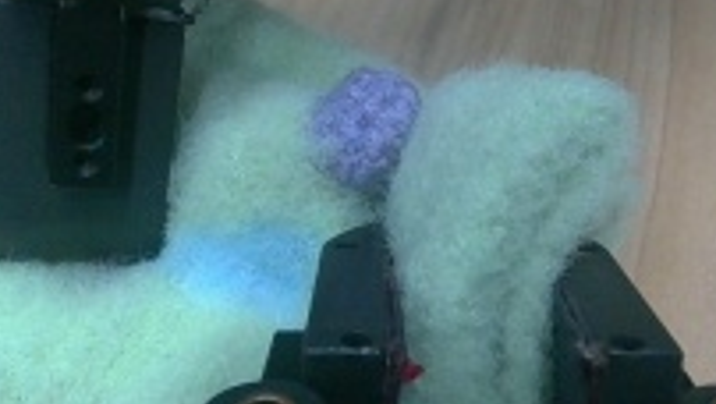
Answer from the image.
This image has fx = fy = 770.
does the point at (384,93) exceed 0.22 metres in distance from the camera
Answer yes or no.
No.
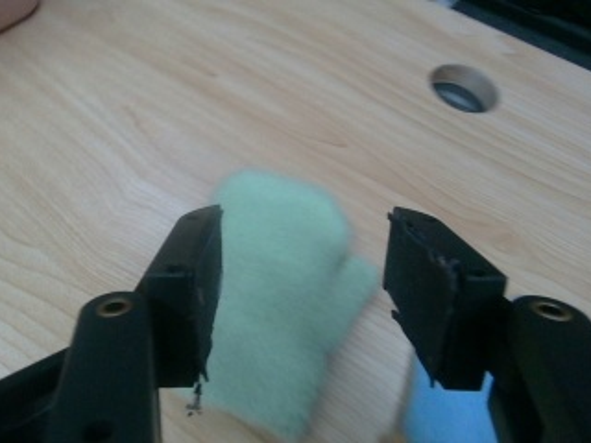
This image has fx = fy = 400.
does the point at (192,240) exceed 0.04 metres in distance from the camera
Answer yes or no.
Yes.
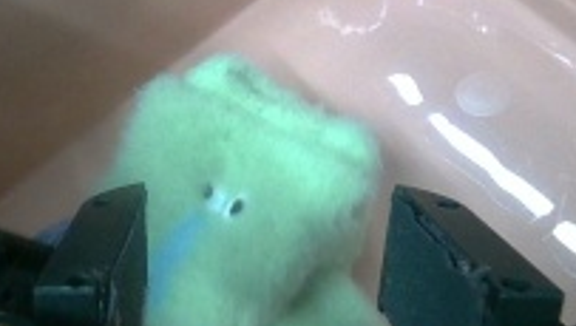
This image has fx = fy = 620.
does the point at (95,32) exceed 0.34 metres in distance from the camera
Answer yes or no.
No.
